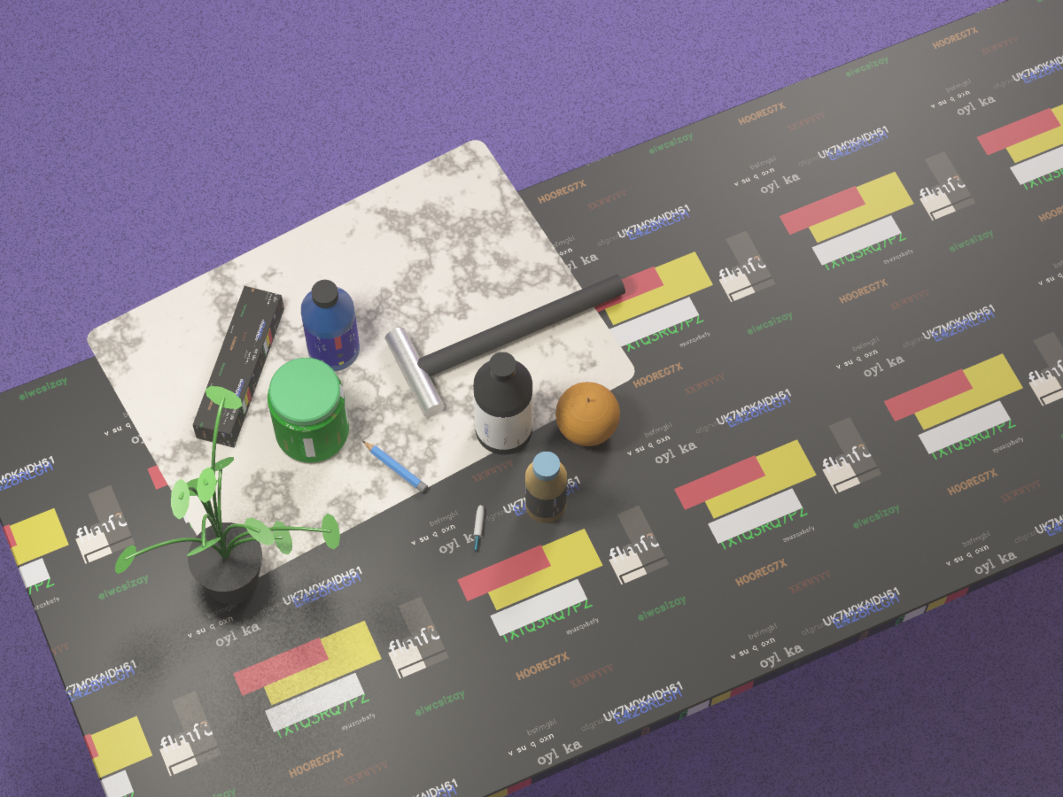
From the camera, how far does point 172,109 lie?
147.75 inches

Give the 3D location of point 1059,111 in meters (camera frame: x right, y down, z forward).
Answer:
(0.653, -0.356, 3.029)

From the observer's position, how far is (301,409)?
2.73 meters

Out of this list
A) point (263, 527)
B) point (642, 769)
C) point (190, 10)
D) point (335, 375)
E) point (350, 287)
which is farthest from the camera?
point (190, 10)

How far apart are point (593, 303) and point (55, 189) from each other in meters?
1.14

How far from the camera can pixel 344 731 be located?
2.69m

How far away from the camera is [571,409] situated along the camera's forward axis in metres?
2.79

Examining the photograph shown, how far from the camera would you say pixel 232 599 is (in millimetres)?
2723

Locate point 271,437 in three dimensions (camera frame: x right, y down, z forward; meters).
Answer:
(-0.302, 0.046, 2.839)

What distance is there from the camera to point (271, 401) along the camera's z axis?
2.73 m

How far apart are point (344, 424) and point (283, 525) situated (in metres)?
0.19

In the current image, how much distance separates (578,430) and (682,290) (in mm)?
250

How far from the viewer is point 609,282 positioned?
2.90m

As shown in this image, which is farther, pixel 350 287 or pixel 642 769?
pixel 642 769

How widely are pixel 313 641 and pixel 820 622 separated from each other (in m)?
0.57

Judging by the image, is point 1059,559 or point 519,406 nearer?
point 519,406

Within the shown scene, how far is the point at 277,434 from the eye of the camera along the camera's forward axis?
2.79m

